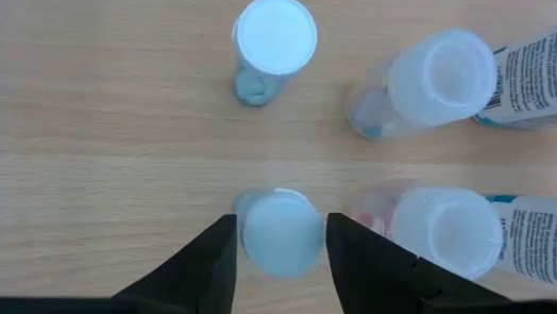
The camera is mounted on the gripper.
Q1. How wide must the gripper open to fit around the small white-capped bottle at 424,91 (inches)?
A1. The small white-capped bottle at 424,91: about 1.2 inches.

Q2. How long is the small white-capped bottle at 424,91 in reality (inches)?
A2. close to 2.5 inches

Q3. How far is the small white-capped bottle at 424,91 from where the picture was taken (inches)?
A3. The small white-capped bottle at 424,91 sits about 4.6 inches away.

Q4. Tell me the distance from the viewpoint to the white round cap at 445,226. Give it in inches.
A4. The white round cap at 445,226 sits about 4.5 inches away.

